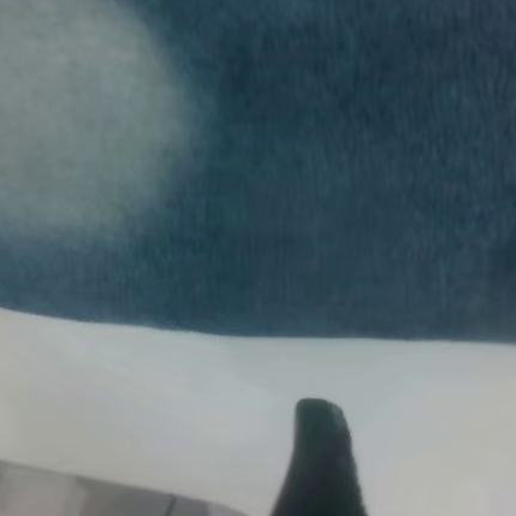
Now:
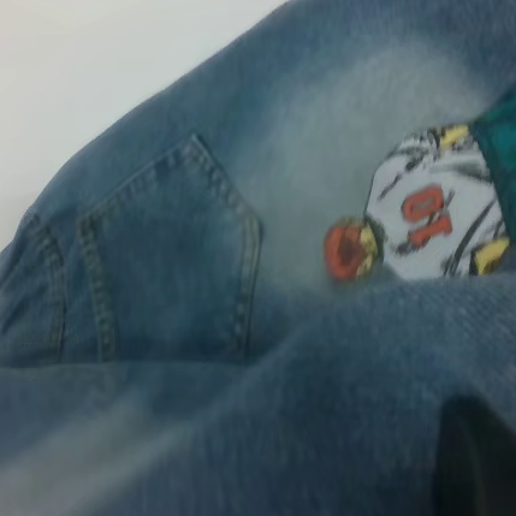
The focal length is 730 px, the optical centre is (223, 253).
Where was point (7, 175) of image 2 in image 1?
out of view
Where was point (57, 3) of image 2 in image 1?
out of view
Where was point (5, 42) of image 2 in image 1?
out of view
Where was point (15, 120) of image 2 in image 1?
out of view
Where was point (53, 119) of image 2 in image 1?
out of view
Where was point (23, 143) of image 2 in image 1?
out of view
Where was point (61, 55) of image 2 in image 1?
out of view
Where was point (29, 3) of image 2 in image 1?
out of view
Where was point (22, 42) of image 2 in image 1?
out of view
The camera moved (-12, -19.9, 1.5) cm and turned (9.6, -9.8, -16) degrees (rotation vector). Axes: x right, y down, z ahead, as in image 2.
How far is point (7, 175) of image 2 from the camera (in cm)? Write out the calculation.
Match in image 1: out of view, so can't triangulate
Depth by eye ≈ 55.5 cm
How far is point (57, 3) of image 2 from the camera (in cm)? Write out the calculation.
Match in image 1: out of view, so can't triangulate
Depth by eye ≈ 50.9 cm
